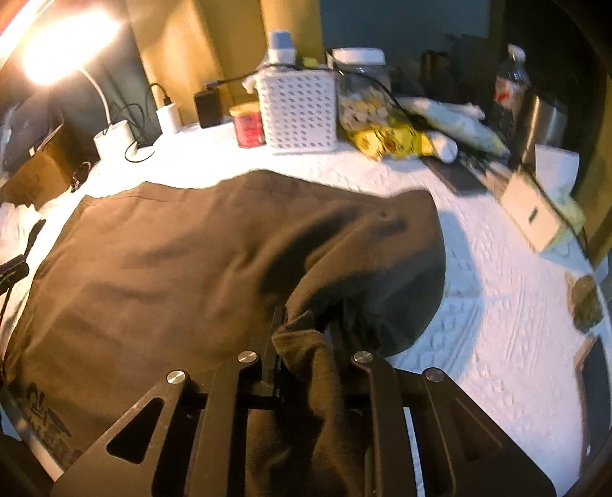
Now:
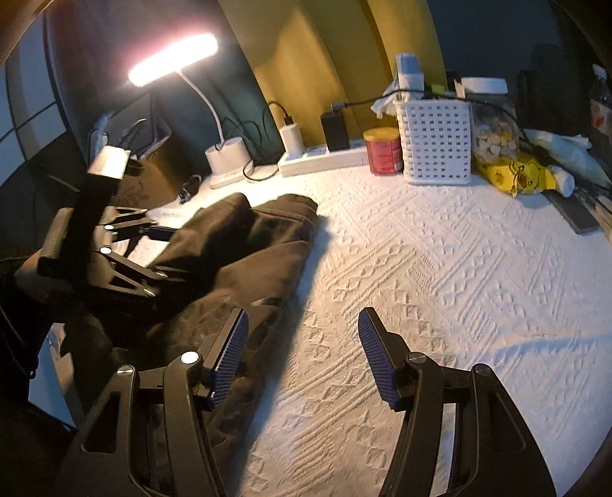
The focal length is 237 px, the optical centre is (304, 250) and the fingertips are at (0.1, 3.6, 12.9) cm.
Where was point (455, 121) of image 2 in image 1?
[316, 91]
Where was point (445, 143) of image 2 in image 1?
[306, 113]
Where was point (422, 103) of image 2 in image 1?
[282, 75]
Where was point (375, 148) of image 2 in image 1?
[239, 122]
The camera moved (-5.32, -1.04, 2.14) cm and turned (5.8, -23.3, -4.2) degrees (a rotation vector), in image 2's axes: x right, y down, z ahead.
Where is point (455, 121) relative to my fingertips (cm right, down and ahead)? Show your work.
Same point in image 1: (316, 91)
Lens distortion: too large to triangulate
Estimated depth ≈ 20.6 cm
Right of the camera ≈ 17.9 cm
Down from the camera ≈ -15.2 cm
Offset = (right, down, depth) - fingertips = (17.9, -15.2, 20.6) - (0.1, 3.6, 12.9) = (17.8, -18.8, 7.7) cm
Between the fingers? no
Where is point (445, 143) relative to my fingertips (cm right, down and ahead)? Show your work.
Same point in image 1: (306, 113)
Lens distortion: too large to triangulate
Estimated depth ≈ 22.8 cm
Right of the camera ≈ 17.2 cm
Down from the camera ≈ -12.9 cm
Offset = (right, down, depth) - fingertips = (17.2, -12.9, 22.8) - (0.1, 3.6, 12.9) = (17.1, -16.5, 9.9) cm
Between the fingers? no
